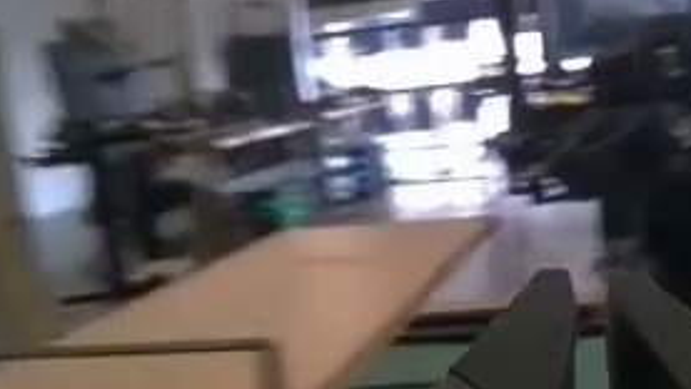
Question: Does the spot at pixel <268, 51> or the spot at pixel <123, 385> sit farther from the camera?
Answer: spot at pixel <268, 51>

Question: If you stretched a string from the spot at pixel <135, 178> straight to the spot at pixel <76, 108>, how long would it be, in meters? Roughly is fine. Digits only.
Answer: 0.6

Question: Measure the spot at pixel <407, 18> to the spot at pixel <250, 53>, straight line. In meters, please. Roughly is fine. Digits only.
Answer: 0.9

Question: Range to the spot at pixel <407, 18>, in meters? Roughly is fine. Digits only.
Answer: 4.1

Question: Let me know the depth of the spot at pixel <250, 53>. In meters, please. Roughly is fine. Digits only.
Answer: 4.5

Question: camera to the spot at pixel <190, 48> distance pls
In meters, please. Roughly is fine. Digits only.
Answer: 4.5

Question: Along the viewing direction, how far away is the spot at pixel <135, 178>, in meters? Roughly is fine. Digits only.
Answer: 4.1

